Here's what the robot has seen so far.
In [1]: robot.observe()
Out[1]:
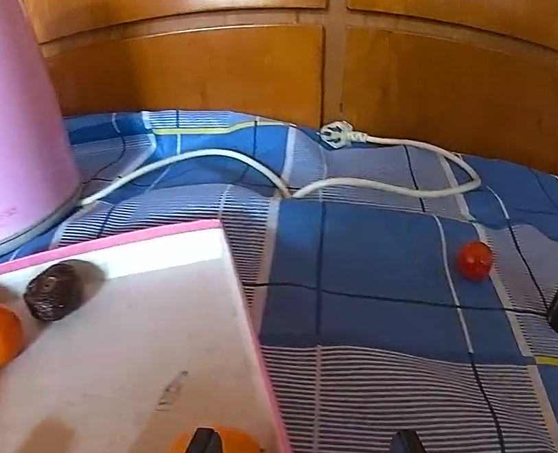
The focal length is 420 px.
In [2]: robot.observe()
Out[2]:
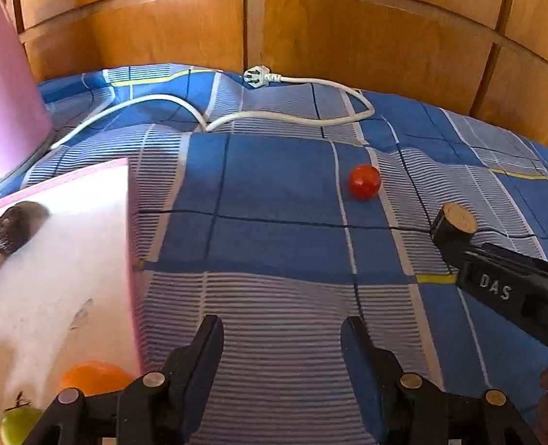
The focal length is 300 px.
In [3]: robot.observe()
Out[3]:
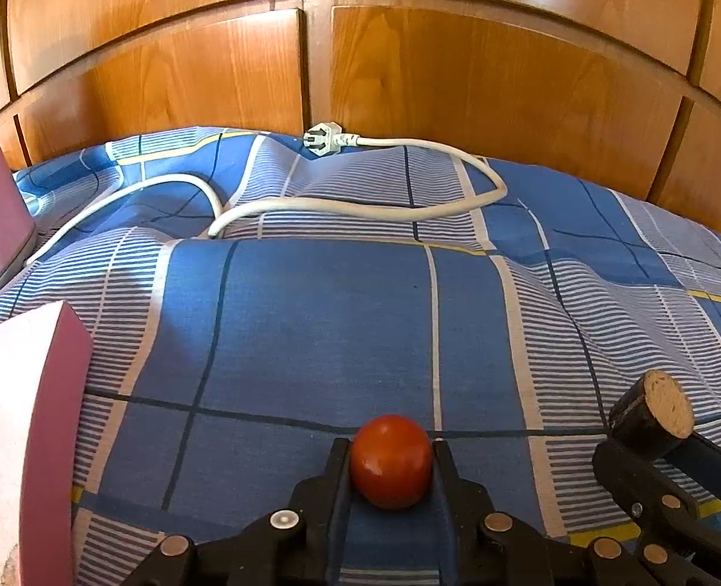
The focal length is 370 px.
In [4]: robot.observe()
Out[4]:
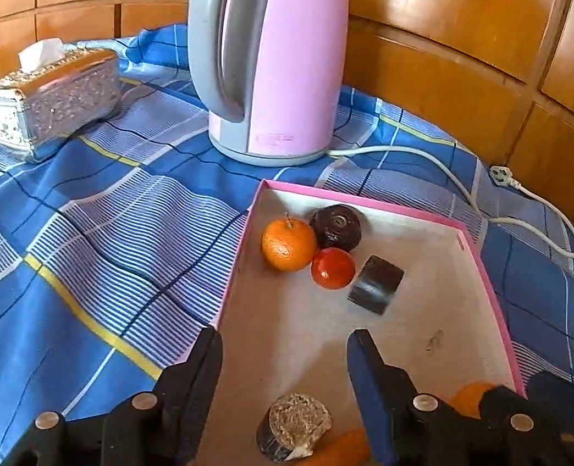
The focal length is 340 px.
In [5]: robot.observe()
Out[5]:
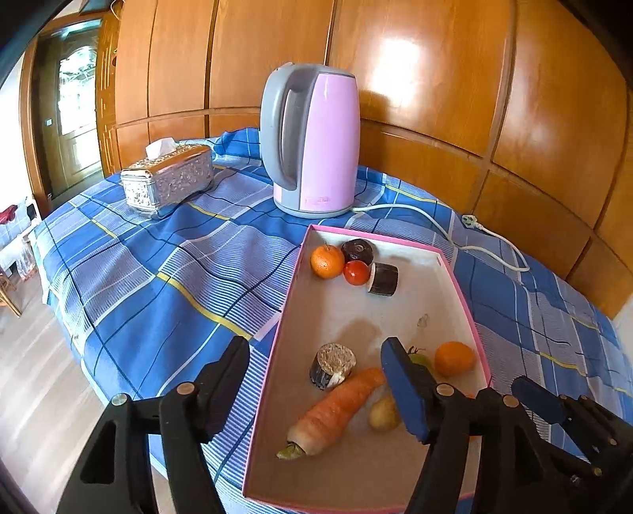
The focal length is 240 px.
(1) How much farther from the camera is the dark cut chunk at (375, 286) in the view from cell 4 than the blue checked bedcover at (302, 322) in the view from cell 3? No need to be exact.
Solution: 5 cm
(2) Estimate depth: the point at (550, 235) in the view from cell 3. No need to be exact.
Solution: about 20 cm
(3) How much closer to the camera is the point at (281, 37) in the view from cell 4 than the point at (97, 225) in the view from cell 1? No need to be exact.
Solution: 6 cm
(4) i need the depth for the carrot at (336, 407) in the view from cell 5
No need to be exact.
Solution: about 14 cm
